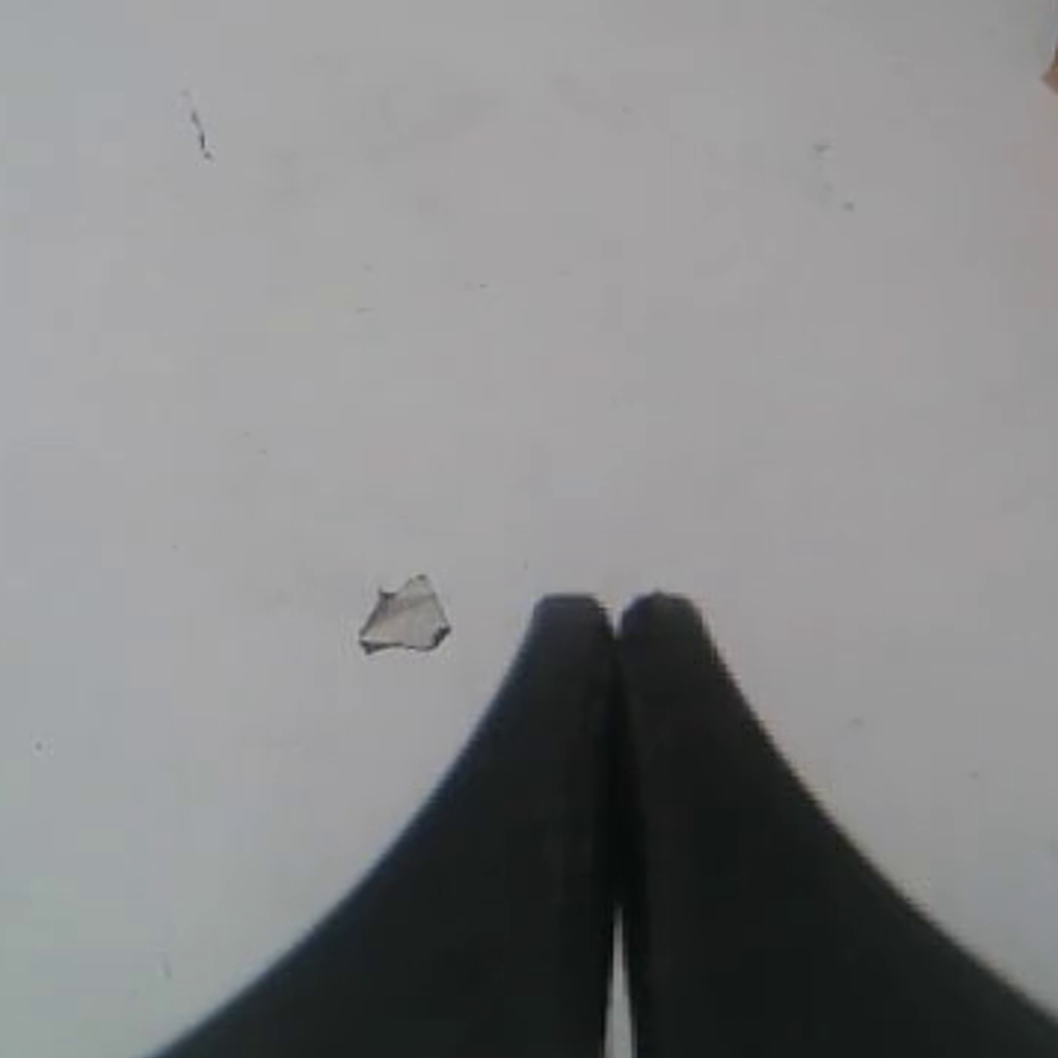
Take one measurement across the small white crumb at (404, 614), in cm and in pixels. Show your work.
Real size ≈ 1.9 cm
Opposite edges: (367, 616), (447, 612)
Size in the image = sqrt((447 - 367)^2 + (616 - 612)^2) = 80 px
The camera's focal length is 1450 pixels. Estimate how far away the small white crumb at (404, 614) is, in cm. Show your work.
Depth = focal length * real size / size in the image = 1450 * 1.9 / 80 = 34.4 cm
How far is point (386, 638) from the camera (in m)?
0.348
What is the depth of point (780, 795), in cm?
8.6
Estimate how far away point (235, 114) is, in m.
0.515
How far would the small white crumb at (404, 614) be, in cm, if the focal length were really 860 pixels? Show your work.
Depth = focal length * real size / size in the image = 860 * 1.9 / 80 = 20.4 cm
